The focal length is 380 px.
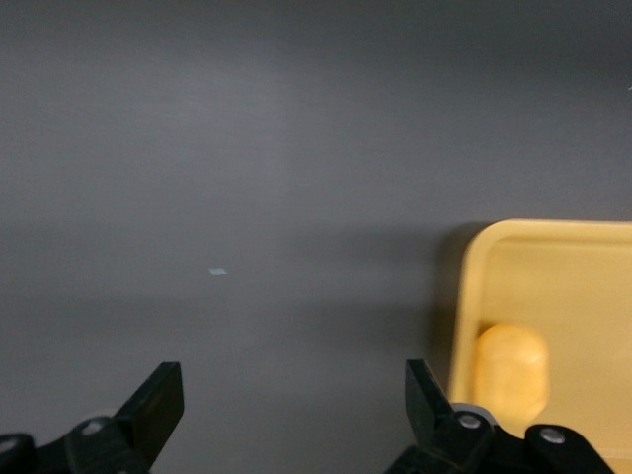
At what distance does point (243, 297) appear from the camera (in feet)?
1.197

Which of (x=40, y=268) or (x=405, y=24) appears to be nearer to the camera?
(x=405, y=24)

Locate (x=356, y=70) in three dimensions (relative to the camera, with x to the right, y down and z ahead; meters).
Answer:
(0.032, -0.145, 0.325)

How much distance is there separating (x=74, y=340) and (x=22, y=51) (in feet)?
0.870

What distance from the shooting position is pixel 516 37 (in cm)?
31.8

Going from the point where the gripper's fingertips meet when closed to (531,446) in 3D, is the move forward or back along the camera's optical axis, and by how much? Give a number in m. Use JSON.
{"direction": "back", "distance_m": 0.069}

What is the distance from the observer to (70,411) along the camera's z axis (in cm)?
39.1

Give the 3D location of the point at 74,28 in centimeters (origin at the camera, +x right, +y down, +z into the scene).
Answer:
(-20.7, -18.0, 32.1)

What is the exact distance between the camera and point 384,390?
15.03 inches

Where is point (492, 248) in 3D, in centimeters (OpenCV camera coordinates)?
(15.9, 0.7, 34.9)

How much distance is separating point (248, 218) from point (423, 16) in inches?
8.96

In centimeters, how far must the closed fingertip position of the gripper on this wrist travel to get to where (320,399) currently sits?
24.1

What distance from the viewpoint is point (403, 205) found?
1.135 feet

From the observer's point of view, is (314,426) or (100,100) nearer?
(100,100)

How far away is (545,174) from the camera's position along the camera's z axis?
0.339m

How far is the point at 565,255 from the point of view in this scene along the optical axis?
0.350 meters

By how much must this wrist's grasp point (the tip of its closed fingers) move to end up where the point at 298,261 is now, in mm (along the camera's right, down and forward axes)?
(-9, -44, 193)

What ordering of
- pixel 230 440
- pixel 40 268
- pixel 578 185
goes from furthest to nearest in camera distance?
1. pixel 230 440
2. pixel 40 268
3. pixel 578 185

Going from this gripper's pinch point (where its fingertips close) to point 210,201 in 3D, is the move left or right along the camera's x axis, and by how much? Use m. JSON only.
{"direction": "left", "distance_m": 0.088}

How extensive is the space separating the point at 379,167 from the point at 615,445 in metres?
0.370

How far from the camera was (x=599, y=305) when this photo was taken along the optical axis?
1.175 feet

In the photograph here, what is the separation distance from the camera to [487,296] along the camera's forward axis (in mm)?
358

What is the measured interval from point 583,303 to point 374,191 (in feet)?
0.739

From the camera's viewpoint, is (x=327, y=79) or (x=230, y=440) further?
(x=230, y=440)

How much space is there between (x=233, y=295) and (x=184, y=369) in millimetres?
95

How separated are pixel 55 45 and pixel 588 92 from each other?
17.99 inches

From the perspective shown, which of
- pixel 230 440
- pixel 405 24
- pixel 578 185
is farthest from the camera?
pixel 230 440
